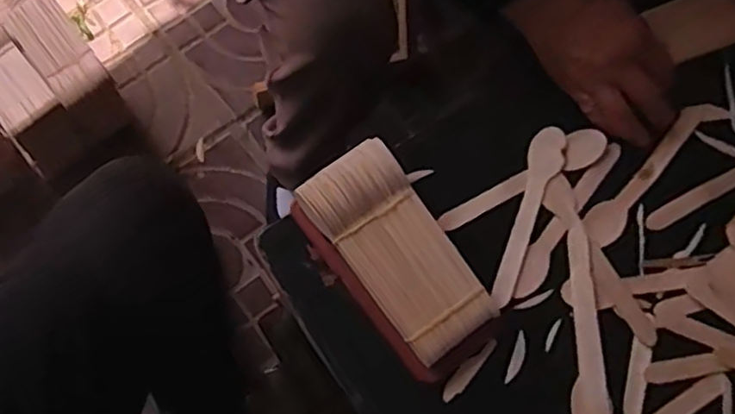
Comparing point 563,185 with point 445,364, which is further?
point 563,185

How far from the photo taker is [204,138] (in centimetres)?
99.0

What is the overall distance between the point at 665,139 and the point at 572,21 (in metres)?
0.13

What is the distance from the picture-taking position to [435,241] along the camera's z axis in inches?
19.84

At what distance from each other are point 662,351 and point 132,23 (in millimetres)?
887

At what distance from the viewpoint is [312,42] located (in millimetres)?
655

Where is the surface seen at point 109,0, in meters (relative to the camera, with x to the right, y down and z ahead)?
(-0.425, -0.339, 1.053)

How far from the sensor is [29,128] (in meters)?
0.79

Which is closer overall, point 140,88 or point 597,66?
point 597,66

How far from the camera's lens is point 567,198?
1.829 feet

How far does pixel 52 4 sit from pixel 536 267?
0.71 metres

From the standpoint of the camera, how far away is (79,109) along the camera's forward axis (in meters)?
0.82

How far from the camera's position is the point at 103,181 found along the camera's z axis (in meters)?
0.49

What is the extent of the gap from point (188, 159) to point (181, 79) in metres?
0.14

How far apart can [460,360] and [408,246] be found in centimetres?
9.2

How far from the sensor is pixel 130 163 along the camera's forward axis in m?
0.50

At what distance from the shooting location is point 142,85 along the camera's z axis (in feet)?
3.32

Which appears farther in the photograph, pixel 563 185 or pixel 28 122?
pixel 28 122

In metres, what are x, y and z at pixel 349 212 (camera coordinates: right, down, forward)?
(-0.015, 0.004, 0.492)

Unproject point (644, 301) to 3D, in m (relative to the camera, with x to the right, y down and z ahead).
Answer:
(0.209, 0.073, 0.544)

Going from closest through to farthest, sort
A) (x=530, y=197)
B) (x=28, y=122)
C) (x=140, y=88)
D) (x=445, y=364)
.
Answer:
(x=445, y=364) → (x=530, y=197) → (x=28, y=122) → (x=140, y=88)

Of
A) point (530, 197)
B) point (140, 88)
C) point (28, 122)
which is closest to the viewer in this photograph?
point (530, 197)

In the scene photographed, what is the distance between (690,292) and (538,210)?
128mm
